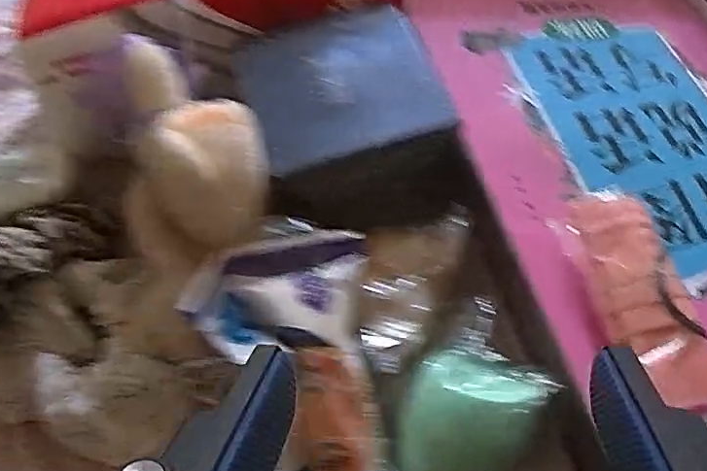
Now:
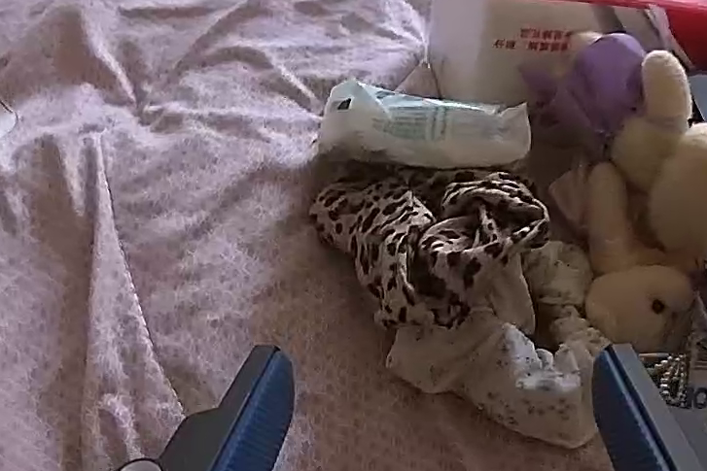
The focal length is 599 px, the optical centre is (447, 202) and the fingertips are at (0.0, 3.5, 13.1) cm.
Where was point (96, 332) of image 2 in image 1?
out of view
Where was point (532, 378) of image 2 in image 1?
[53, 405]
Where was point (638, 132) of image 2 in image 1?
[136, 135]
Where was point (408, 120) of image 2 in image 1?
out of view
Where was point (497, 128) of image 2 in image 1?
[20, 171]
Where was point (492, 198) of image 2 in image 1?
out of view
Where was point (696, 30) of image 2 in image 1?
out of view
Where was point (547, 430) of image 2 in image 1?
[91, 450]
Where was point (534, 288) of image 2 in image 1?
[86, 312]
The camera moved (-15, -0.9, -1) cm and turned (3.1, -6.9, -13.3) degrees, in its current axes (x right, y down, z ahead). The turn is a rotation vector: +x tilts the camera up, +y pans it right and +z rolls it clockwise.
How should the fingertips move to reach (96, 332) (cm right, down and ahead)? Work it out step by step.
In image 1: out of view, so can't triangulate
Depth ≈ 18.0 cm
Right of the camera ≈ -12.3 cm
Down from the camera ≈ 4.6 cm
Offset = (right, down, depth) - fingertips = (-12.3, 4.6, 18.0) - (0.0, 3.5, 13.1) = (-12.3, 1.1, 4.9) cm
Is that point where the fingertips would close? no
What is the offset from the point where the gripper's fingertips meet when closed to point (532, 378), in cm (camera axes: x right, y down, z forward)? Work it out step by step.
In image 1: (53, 405)
Lens distortion: too large to triangulate
Depth ≈ 18.2 cm
Right of the camera ≈ 2.7 cm
Down from the camera ≈ 5.6 cm
Offset = (right, down, depth) - fingertips = (2.7, 5.6, 18.2) - (0.0, 3.5, 13.1) = (2.7, 2.1, 5.1) cm
Is that point where the fingertips would close? no
